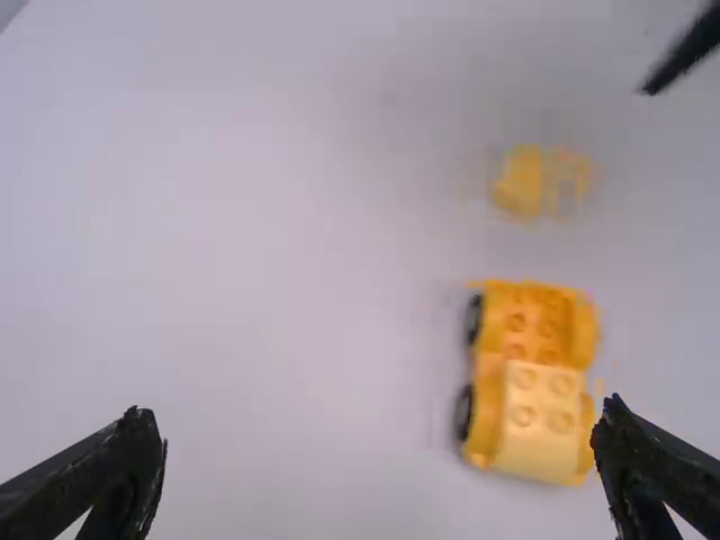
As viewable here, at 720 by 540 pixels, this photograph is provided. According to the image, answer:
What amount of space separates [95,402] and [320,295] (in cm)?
13.1

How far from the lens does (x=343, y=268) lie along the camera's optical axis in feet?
0.841

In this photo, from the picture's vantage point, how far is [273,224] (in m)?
0.268

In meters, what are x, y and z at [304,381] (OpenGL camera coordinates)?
(-0.035, -0.057, -0.232)

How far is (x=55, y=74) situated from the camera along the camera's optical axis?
31.6 cm

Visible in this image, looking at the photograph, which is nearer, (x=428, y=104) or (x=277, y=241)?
(x=277, y=241)

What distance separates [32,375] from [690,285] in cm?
37.1

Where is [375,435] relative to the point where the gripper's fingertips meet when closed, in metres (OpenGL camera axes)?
(0.002, -0.047, -0.127)

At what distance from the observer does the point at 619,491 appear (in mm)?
87

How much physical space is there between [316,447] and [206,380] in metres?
0.068

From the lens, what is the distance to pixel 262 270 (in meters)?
0.256

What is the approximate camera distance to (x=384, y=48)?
32.2cm

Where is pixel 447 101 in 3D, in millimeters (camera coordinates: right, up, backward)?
(53, 119, -302)

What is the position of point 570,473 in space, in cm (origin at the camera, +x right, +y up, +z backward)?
(8.8, -8.7, -19.1)

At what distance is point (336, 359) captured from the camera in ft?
0.776

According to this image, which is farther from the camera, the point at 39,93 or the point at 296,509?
the point at 39,93

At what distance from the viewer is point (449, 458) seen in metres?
0.218

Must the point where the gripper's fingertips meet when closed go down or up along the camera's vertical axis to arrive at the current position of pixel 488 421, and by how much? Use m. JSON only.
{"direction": "down", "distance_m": 0.032}

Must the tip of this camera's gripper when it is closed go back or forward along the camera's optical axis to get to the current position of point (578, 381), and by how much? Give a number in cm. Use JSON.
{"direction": "forward", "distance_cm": 9.9}

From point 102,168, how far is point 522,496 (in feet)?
1.029

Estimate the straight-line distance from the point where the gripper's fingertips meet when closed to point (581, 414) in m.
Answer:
0.133

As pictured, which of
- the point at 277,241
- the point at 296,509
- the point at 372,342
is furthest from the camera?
the point at 277,241

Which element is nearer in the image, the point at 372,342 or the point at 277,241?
the point at 372,342

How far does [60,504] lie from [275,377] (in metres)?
0.170

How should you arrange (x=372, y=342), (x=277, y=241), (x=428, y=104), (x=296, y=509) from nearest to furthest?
(x=296, y=509), (x=372, y=342), (x=277, y=241), (x=428, y=104)

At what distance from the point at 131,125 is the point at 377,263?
0.646 ft

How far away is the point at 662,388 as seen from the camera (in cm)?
23.0
